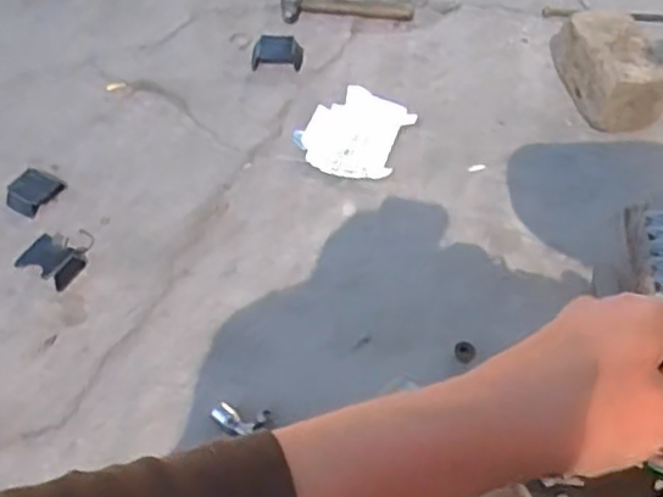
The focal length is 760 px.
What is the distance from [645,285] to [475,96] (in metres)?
0.502

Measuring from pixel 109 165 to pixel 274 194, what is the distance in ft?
0.888

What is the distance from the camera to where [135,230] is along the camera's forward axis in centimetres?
111.6

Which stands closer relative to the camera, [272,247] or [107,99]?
[272,247]

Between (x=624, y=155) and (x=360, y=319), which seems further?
(x=624, y=155)

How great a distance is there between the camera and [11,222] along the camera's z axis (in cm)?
111.9

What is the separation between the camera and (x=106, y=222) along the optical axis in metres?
1.123

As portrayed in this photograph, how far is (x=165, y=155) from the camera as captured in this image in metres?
1.197

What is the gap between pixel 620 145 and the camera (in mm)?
1174

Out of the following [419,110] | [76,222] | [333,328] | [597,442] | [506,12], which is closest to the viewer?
[597,442]

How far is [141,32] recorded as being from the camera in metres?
1.368

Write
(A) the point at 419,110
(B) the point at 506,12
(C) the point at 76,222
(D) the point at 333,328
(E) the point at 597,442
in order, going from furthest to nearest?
(B) the point at 506,12
(A) the point at 419,110
(C) the point at 76,222
(D) the point at 333,328
(E) the point at 597,442

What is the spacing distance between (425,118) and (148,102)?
1.527 ft

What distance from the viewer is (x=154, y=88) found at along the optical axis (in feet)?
4.263

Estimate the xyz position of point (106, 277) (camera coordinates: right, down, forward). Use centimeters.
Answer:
(-31.5, 4.0, 106.1)

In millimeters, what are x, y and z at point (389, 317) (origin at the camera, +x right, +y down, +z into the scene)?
(78, 93, 1026)

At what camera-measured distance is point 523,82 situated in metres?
1.286

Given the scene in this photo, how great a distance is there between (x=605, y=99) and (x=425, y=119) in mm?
272

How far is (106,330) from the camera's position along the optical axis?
1005 mm

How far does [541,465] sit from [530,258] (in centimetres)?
82.8

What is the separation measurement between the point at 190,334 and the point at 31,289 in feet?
0.809

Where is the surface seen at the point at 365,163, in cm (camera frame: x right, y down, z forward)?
(5.2, -13.1, 117.5)
